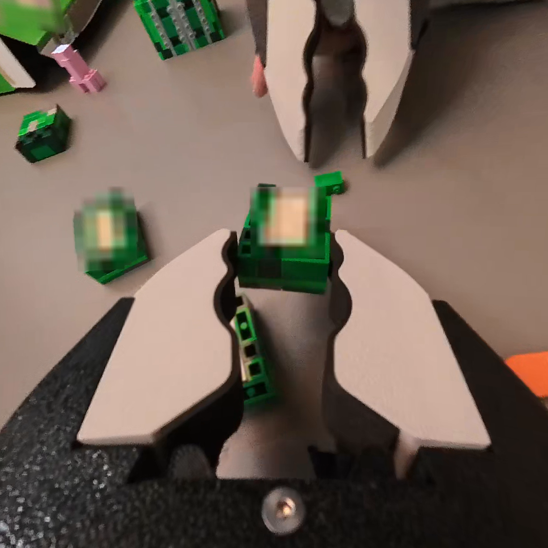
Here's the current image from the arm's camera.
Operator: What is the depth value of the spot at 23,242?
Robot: 25.4cm
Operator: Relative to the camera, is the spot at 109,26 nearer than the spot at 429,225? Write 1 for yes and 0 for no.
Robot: 0
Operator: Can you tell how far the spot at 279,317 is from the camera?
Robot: 17.8cm
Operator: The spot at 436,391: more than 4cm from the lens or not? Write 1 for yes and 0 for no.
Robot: 1
